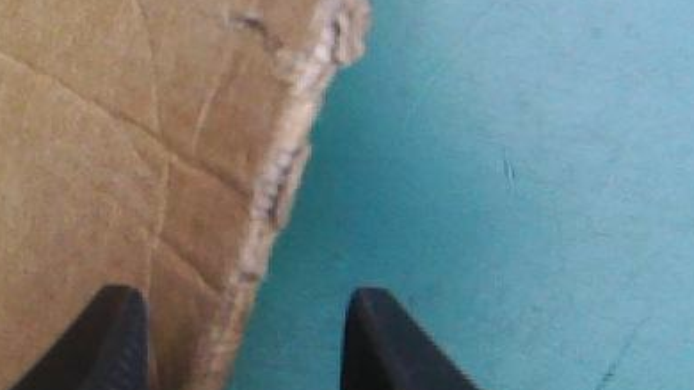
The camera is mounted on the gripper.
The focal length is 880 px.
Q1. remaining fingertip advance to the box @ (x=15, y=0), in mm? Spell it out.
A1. Ninety-five millimetres

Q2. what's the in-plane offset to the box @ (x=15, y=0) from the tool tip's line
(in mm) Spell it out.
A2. Left by fifty-one millimetres / up by twenty-seven millimetres

